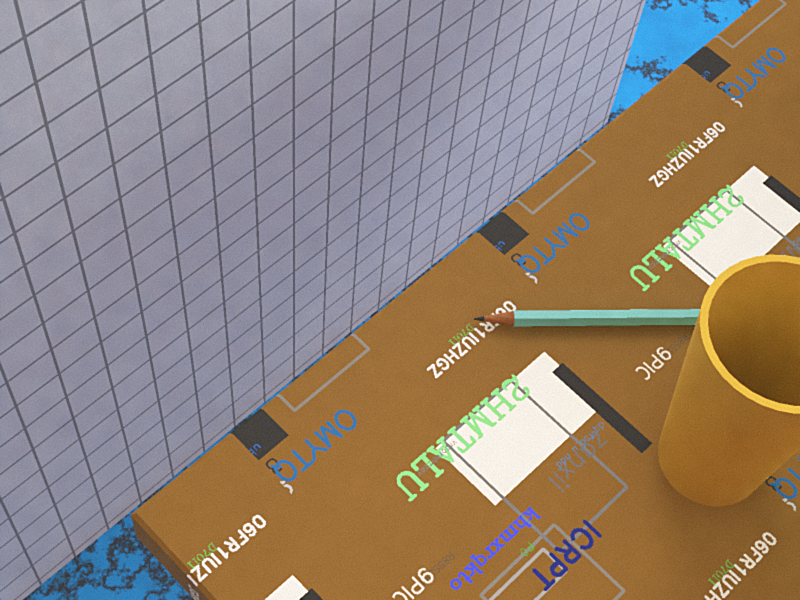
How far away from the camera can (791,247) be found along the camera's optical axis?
67.5 centimetres

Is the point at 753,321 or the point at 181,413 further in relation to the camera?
the point at 181,413

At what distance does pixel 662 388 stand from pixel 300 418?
0.526 feet

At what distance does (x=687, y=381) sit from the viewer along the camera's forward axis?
21.51 inches

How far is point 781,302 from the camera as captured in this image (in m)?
0.56

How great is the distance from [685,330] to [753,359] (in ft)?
0.21

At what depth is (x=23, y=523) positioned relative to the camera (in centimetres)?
126.5

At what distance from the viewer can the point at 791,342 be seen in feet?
1.86

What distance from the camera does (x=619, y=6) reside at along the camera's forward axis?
148.1 centimetres

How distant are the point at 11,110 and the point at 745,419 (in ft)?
1.68

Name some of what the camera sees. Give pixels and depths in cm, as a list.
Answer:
- cup [718,412]: 53.0 cm

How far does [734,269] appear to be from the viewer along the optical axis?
0.53 meters

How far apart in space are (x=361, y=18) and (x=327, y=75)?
0.174 feet

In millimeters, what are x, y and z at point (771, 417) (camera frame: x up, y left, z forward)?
(-42, -132, 510)

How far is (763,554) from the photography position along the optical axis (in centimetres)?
59.8

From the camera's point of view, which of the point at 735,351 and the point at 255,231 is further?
the point at 255,231

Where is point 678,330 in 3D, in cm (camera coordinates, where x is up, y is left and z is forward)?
(-1.4, -12.6, 64.8)
